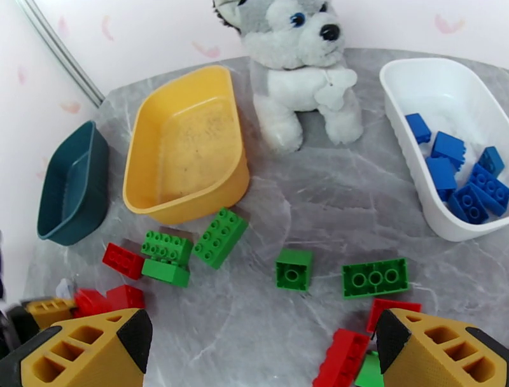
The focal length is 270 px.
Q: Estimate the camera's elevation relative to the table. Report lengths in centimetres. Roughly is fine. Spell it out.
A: Twenty-seven centimetres.
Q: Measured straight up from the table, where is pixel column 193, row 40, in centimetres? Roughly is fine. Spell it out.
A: Six centimetres.
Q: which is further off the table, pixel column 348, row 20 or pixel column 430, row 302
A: Pixel column 348, row 20.
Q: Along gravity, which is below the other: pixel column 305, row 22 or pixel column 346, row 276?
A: Pixel column 346, row 276.
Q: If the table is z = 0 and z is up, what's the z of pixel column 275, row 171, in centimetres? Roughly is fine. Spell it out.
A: Zero centimetres.
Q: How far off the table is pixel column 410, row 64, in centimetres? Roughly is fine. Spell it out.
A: Six centimetres.
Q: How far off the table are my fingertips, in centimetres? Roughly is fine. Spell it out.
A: Seventeen centimetres.
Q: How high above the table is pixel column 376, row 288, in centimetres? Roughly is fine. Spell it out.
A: Two centimetres.
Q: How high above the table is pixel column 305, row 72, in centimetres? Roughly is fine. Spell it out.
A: Eleven centimetres.
